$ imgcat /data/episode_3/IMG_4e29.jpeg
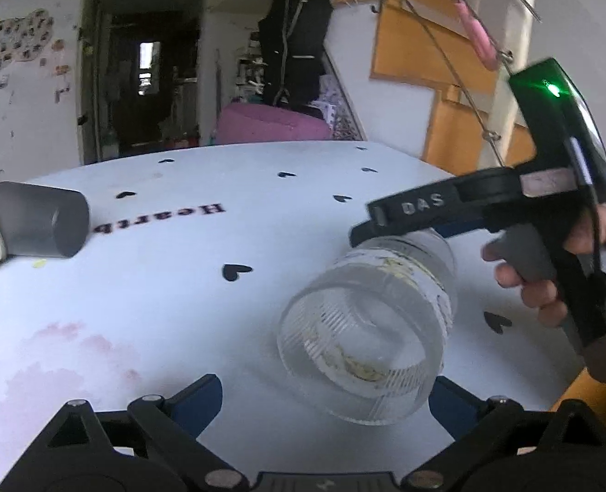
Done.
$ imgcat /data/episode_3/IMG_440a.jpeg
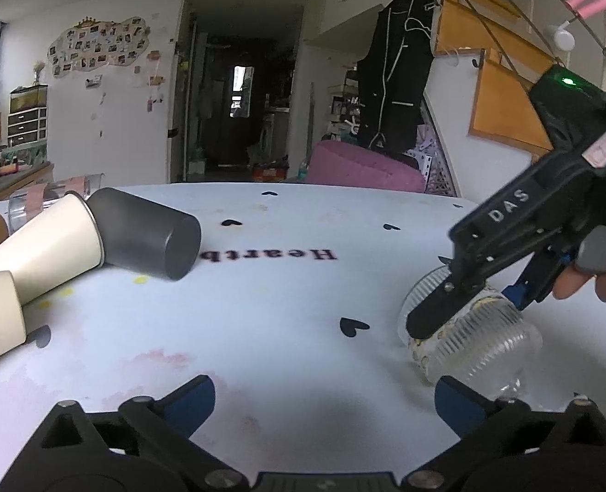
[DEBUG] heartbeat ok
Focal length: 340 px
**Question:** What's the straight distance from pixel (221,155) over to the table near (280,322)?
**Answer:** 439.9 cm

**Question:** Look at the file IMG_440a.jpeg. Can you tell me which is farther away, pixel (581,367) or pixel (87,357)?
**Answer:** pixel (581,367)

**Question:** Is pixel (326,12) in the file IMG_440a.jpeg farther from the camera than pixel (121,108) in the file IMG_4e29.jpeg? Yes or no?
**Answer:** no

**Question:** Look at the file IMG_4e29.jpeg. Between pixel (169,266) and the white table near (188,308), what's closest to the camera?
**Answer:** the white table near (188,308)

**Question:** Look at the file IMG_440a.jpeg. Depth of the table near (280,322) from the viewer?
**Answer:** 25.5 cm

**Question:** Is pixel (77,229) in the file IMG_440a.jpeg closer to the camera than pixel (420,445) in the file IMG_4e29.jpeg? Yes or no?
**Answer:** no

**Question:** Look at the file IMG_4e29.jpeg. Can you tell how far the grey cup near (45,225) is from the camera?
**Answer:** 23.0 cm

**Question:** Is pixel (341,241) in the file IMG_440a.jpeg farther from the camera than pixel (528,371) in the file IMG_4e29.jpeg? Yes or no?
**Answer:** yes

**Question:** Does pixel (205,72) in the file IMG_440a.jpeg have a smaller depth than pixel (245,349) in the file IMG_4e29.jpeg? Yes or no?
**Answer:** no

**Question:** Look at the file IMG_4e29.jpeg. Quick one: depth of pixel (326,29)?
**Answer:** 95.4 cm

